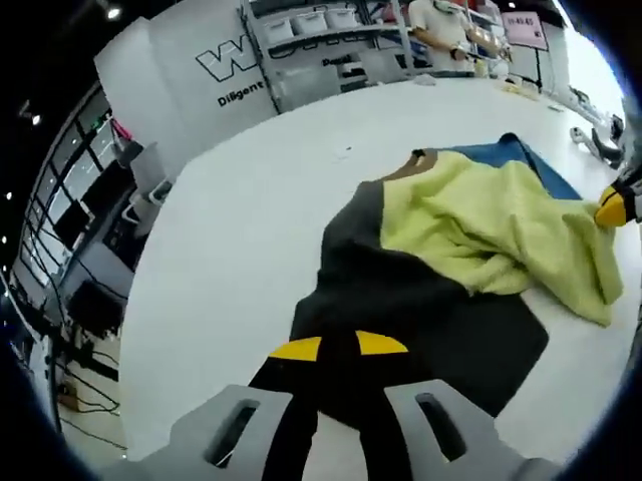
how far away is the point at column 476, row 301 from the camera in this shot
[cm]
13.1 cm

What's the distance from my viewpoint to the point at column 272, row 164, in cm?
40.6 cm

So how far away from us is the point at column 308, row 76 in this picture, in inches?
55.6 in

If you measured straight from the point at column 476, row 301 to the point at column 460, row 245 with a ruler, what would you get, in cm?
5.4 cm

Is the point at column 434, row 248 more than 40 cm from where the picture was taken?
No

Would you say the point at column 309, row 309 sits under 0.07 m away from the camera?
No

